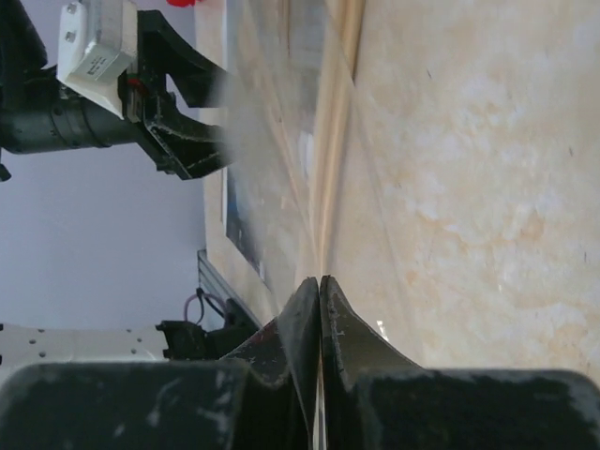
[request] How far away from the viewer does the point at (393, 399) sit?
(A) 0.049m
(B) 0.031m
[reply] (B) 0.031m
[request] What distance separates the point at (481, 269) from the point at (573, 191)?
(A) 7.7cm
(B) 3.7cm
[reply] (A) 7.7cm
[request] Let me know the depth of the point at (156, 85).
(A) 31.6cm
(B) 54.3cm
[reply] (A) 31.6cm
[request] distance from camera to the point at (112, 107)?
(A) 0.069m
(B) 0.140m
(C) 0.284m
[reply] (C) 0.284m
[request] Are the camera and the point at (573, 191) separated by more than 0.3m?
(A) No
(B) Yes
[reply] (A) No
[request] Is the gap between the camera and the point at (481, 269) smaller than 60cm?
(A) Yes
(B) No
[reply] (A) Yes
